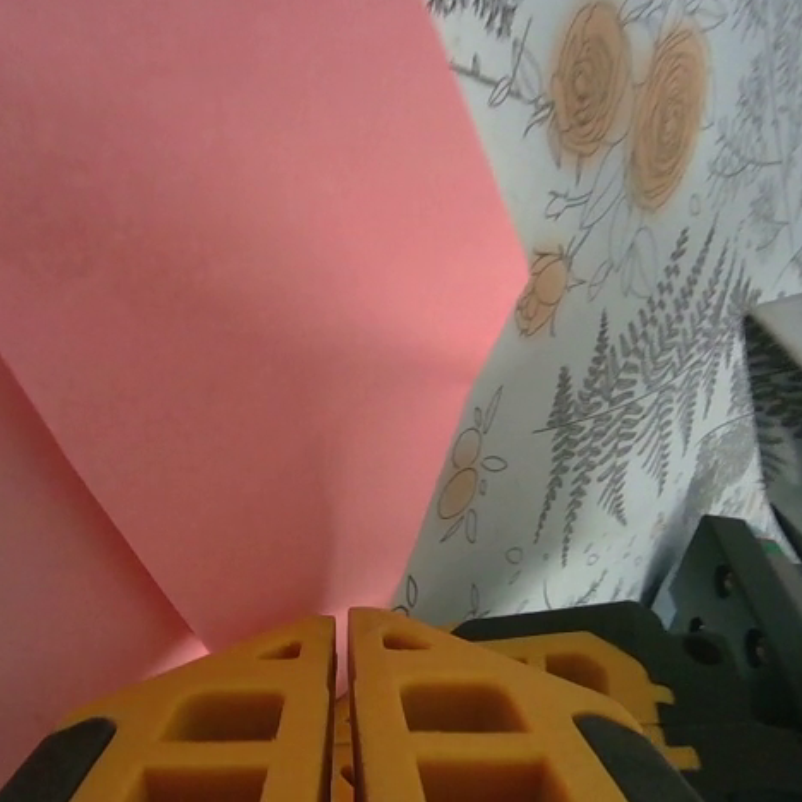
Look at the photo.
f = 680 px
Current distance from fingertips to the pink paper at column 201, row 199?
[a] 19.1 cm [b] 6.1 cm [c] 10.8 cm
[b]
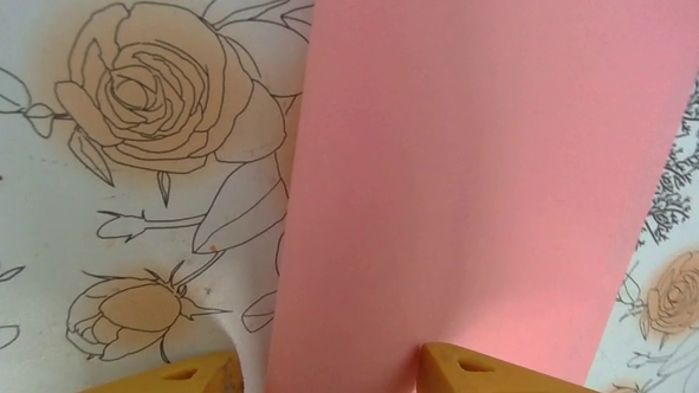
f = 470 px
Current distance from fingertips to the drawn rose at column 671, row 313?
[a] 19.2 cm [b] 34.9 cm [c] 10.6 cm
[c]
